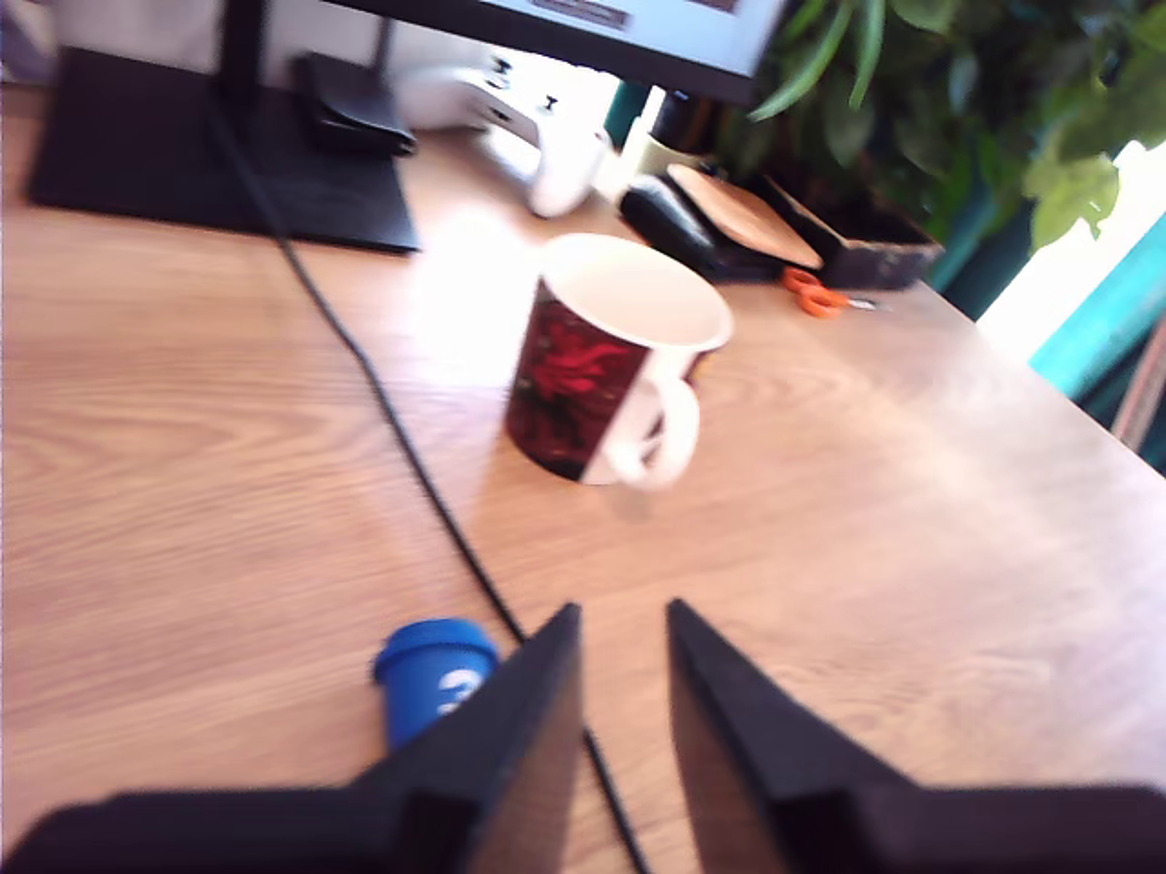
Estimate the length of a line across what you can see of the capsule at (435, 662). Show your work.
Real span: about 3.2 cm
Edges: (385, 698), (481, 630)
Apparent span = sqrt((481 - 385)^2 + (698 - 630)^2) = 118 px
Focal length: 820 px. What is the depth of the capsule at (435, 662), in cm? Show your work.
Depth = focal length * real span / apparent span = 820 * 3.2 / 118 = 22.2 cm
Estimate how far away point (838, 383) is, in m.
0.518
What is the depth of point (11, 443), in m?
0.276
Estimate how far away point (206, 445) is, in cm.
30.5
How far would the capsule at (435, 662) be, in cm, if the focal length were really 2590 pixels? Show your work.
Depth = focal length * real span / apparent span = 2590 * 3.2 / 118 = 70.2 cm
